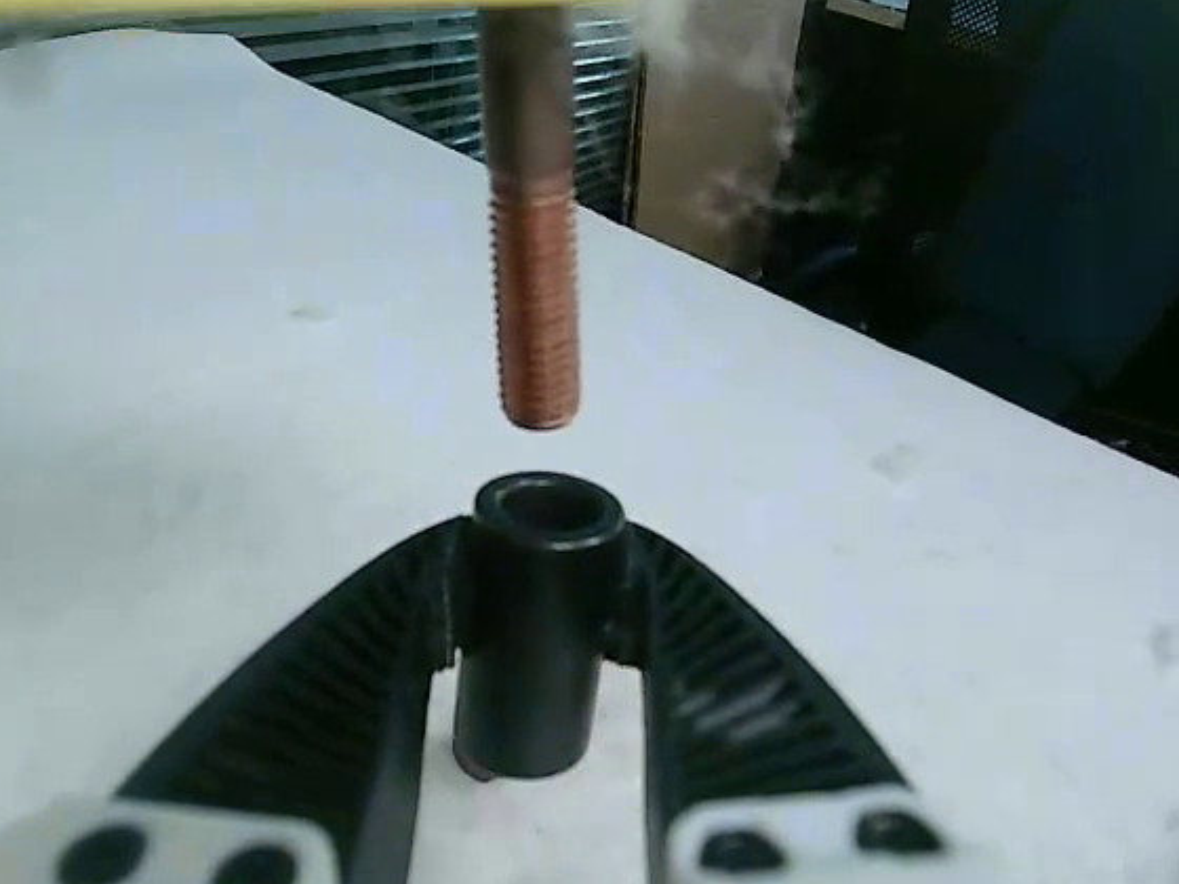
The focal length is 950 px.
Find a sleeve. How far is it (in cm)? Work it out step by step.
Position in the image: (540, 624)
Endpoints: (528, 777), (553, 473)
Span in the image = √((553 − 528)² + (777 − 473)²) = 305 px
True span ≈ 4.2 cm
Depth = focal length × true span ÷ span in the image = 950 × 4.2 ÷ 305 = 13.1 cm
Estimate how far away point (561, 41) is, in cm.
9.1
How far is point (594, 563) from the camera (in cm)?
12.0
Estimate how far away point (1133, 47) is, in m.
0.410
